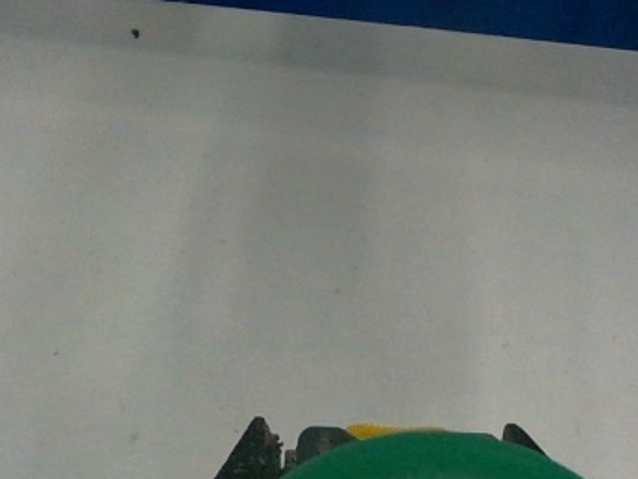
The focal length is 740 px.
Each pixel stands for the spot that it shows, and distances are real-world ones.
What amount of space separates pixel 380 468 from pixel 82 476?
201mm

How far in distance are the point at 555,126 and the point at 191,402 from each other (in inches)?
7.89

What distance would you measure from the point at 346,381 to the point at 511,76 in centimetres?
17.5

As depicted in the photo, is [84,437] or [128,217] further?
[128,217]

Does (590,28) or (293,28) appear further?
(590,28)

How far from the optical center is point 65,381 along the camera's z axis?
0.26m

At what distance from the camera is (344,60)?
0.35 m

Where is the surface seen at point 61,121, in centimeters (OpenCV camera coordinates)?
(-11.3, -5.2, 32.8)

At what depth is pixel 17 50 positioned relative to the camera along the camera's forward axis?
353mm

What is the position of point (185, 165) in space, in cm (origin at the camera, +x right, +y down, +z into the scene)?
(-5.6, -3.1, 31.4)

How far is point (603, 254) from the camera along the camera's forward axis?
29.3 cm

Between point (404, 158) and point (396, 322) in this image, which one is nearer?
point (396, 322)

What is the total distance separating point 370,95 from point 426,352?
0.427 ft

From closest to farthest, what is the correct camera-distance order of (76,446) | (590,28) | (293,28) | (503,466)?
(503,466) < (76,446) < (293,28) < (590,28)

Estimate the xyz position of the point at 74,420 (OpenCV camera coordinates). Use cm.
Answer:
(-8.3, 6.2, 24.8)

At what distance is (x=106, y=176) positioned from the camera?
0.31m

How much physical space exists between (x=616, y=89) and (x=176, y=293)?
0.733 feet

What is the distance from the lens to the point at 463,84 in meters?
0.35

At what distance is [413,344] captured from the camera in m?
0.27

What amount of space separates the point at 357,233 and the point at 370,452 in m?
0.23

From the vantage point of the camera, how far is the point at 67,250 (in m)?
0.29

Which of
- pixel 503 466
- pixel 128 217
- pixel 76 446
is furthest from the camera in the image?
pixel 128 217

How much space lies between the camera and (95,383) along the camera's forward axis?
0.26m
